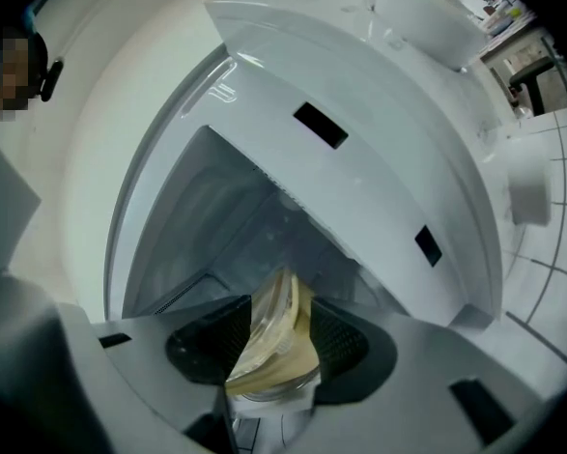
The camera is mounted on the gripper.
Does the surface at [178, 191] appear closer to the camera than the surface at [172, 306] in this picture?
yes

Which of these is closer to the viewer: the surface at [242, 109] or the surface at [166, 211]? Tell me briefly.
The surface at [242, 109] is closest.

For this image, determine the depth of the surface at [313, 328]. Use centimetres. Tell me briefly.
The depth is 9.1 centimeters.

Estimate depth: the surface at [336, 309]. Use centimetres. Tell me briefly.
It's 7.3 centimeters away.

